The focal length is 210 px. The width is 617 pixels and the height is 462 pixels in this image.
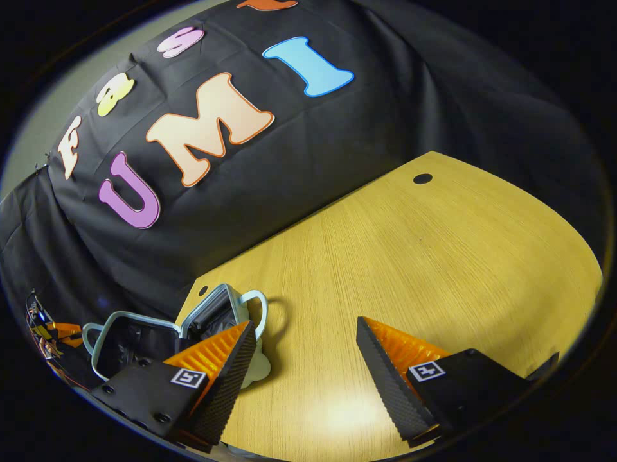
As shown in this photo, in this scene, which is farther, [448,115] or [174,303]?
[174,303]

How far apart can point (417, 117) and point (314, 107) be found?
371 millimetres

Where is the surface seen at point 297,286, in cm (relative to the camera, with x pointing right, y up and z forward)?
(-2.5, -14.2, 44.8)

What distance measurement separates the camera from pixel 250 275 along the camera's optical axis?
602 mm

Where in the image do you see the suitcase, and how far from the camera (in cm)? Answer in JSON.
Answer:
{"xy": [213, 307], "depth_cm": 47.1}

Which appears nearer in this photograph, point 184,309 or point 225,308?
point 225,308

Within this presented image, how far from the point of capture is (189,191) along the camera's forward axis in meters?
0.609

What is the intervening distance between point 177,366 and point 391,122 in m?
0.784

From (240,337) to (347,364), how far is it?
20.6 centimetres

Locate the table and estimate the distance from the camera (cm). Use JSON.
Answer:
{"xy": [438, 256], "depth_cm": 29.7}

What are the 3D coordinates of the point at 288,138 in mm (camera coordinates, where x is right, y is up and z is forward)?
(-58, 320, 572)

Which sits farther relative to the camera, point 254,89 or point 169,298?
point 169,298

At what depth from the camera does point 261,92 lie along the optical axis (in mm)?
496

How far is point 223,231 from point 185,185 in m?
0.236

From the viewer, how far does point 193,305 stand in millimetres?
668

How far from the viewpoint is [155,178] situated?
1.834 ft

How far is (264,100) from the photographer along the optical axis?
510 millimetres

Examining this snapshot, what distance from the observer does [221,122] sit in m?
0.527

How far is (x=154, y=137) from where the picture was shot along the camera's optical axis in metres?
0.496
